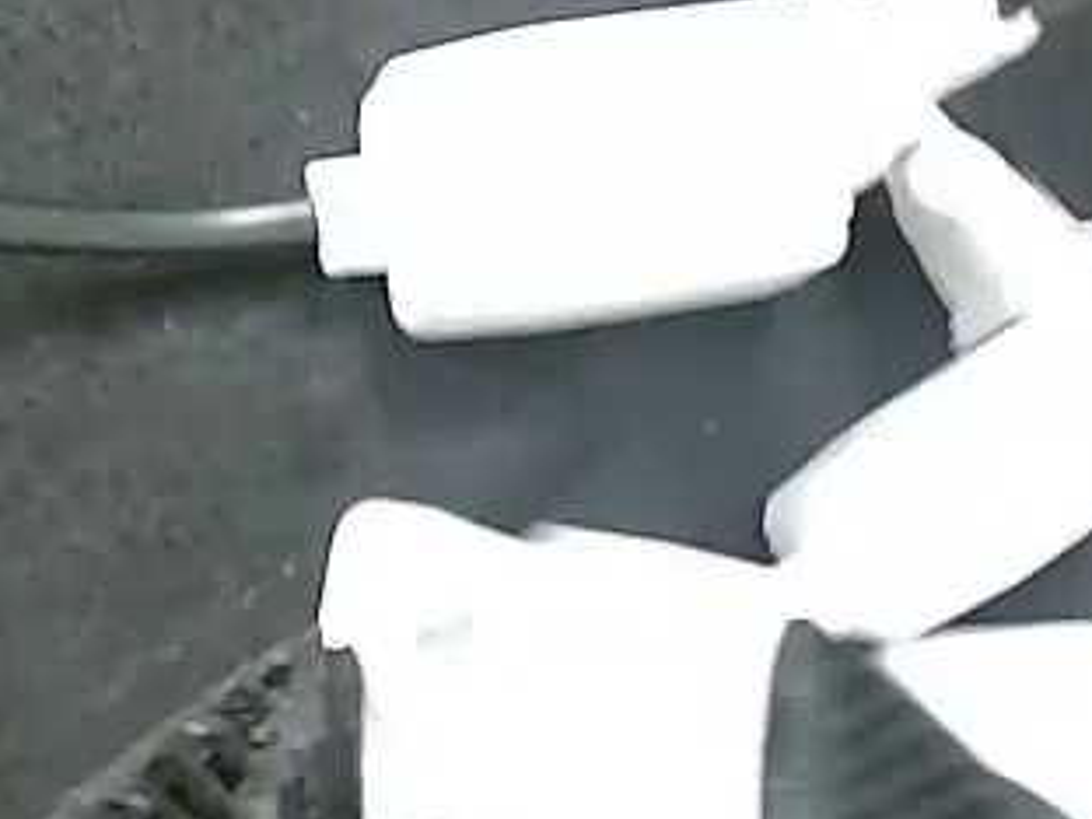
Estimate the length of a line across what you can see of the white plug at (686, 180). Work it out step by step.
Physical span ~ 3.2 cm
Edges: (653, 11), (710, 303)
Apparent span = sqrt((710 - 653)**2 + (303 - 11)**2) = 298 px
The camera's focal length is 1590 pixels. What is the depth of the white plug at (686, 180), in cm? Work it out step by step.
Depth = focal length * physical span / apparent span = 1590 * 3.2 / 298 = 17.1 cm
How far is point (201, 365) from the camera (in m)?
0.180
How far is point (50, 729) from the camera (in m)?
0.173
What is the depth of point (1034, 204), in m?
0.181
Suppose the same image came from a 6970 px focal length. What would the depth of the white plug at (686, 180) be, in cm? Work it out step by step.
Depth = focal length * physical span / apparent span = 6970 * 3.2 / 298 = 74.8 cm
